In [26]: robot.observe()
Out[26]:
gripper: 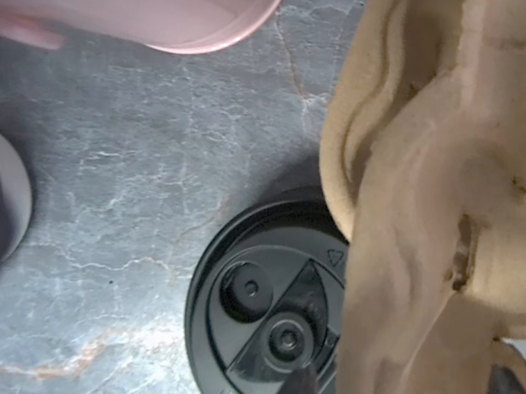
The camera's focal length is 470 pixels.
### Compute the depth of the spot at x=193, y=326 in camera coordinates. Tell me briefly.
The spot at x=193, y=326 sits about 7.2 inches away.

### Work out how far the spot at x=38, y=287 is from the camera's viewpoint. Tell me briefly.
9.5 inches, roughly.

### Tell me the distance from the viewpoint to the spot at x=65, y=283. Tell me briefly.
About 9.3 inches.

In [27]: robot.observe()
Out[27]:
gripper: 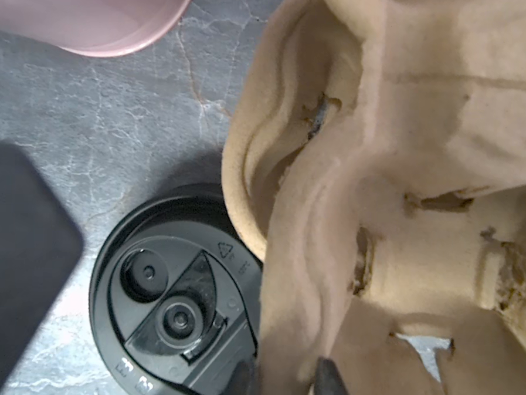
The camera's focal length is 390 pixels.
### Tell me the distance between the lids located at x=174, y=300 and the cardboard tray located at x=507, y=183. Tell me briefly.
Estimated: 4.6 inches.

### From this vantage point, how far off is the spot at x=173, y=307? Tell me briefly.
6.1 inches from the camera.

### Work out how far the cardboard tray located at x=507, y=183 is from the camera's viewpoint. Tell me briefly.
I'd estimate 3.2 inches.

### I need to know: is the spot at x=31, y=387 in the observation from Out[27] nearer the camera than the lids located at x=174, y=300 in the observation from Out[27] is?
nope

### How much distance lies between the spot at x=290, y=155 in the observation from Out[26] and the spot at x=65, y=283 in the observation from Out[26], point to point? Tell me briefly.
Around 4.3 inches, point to point.

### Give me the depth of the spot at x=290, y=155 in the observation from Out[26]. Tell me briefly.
Maybe 7.8 inches.

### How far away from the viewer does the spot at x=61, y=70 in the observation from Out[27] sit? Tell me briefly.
7.1 inches.

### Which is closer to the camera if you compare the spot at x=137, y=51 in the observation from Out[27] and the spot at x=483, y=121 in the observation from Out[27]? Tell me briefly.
The spot at x=483, y=121 in the observation from Out[27] is the nearer one.

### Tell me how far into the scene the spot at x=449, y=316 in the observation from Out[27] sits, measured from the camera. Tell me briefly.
Depth: 5.1 inches.

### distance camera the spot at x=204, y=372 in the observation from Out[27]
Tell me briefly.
6.2 inches or so.

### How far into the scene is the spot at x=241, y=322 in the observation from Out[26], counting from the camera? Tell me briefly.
Close to 6.9 inches.

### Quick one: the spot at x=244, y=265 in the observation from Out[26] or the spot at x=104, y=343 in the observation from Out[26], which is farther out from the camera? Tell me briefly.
The spot at x=104, y=343 in the observation from Out[26] sits farther back.

